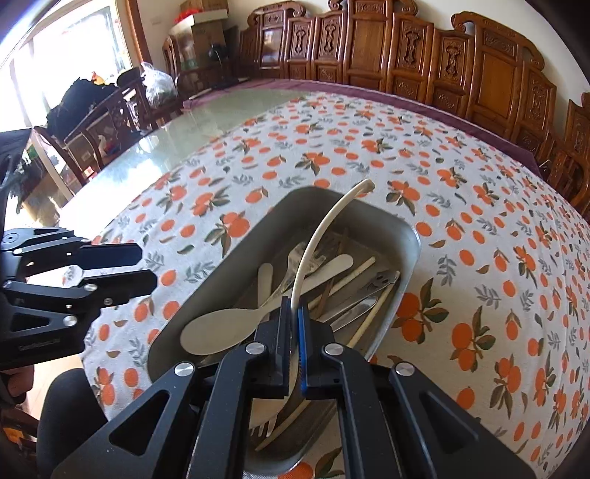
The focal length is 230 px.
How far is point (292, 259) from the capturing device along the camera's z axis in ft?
0.62

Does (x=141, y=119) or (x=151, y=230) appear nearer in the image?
(x=151, y=230)

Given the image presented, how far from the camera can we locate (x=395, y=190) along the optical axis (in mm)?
270

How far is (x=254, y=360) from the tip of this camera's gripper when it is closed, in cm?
5.8

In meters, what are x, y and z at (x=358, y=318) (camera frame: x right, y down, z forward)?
(0.055, 0.059, 0.178)

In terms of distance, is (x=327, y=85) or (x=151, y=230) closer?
(x=151, y=230)

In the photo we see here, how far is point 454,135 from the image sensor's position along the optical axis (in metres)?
0.38

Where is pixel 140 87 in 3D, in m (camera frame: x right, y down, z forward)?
(-0.823, -0.869, 0.771)

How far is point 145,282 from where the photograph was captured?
4.90 inches

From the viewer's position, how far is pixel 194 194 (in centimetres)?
30.9

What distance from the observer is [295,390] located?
148 mm

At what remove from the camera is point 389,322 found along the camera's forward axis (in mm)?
125

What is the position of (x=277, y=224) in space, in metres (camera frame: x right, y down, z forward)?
(-0.014, -0.022, 0.202)

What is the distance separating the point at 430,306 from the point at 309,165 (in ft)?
0.81

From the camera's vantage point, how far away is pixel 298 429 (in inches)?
5.11

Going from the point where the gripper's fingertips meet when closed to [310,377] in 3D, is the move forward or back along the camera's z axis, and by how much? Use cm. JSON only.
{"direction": "back", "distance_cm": 6.0}

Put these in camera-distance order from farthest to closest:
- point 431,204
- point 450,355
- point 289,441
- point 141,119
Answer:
point 141,119
point 431,204
point 450,355
point 289,441

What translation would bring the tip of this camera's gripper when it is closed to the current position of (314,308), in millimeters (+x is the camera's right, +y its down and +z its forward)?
(17, 15, 58)

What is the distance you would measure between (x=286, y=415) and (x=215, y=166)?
36.2 centimetres

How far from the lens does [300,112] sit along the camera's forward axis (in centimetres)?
46.7

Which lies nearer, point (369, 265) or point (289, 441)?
point (289, 441)

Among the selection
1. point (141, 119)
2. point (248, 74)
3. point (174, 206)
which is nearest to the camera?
point (174, 206)

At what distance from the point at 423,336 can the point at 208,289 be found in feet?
0.59

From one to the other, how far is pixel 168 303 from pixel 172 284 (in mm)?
22

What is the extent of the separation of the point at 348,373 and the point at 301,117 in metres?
0.50

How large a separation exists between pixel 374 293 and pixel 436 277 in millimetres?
72

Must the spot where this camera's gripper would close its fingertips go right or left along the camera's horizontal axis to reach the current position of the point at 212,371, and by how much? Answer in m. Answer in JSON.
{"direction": "left", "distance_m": 0.032}
